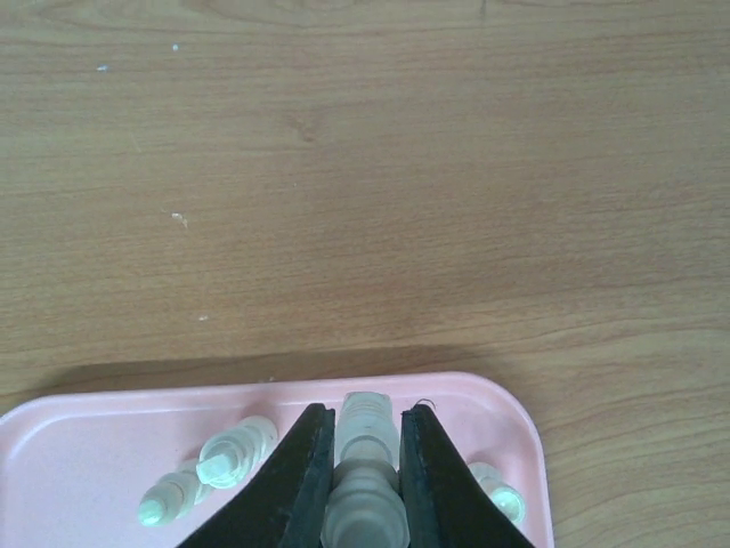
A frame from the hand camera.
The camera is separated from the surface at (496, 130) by 213 mm.
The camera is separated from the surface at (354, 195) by 204 mm.
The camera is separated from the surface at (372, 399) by 126 mm.
